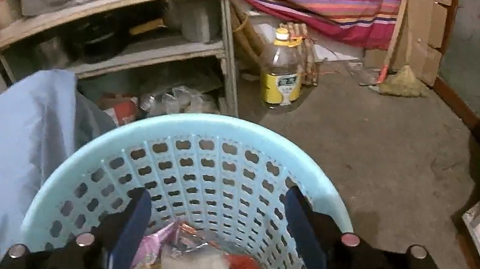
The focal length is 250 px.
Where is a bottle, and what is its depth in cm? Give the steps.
Position in the image: (280, 58)
Opposite edges: (260, 68), (300, 67)
Size in pixels = √((300 − 260)² + (68 − 67)²) = 40 px
Real size ≈ 15.6 cm
Depth = focal length × real size / size in pixels = 250 × 15.6 / 40 = 97.5 cm
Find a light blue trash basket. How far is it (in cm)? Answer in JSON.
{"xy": [219, 173], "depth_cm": 26.8}
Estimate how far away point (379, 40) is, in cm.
111.0
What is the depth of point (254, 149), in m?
0.23
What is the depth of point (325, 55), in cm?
125.1
